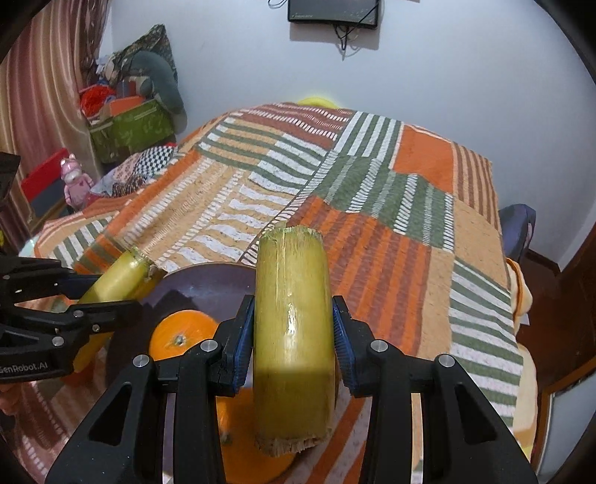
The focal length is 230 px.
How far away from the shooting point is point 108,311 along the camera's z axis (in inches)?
3.96

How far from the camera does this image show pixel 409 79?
0.731m

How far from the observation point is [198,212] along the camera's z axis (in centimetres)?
28.8

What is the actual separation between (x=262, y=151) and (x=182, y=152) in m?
0.131

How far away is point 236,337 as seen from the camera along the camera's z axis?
8.3cm

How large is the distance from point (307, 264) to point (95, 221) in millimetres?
364

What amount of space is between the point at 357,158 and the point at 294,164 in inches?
3.87

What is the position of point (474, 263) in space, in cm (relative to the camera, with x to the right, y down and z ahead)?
(23.8, 2.1, 22.9)

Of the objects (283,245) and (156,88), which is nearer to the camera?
(283,245)

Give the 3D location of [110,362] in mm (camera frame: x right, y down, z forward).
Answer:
(-157, 101, 135)

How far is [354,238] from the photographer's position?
24.3cm

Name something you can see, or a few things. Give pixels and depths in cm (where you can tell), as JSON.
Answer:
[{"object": "plate", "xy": [209, 282], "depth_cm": 19.7}, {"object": "wall-mounted screen", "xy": [333, 13]}, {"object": "green box", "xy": [130, 130], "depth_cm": 95.8}]

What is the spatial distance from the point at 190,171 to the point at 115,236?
148mm

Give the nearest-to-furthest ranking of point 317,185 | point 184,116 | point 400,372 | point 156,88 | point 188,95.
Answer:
point 400,372 → point 317,185 → point 156,88 → point 188,95 → point 184,116

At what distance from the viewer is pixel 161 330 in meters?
0.134

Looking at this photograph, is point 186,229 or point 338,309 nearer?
point 338,309

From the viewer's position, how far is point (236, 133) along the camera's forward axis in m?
0.347

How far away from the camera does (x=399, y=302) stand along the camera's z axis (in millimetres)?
197
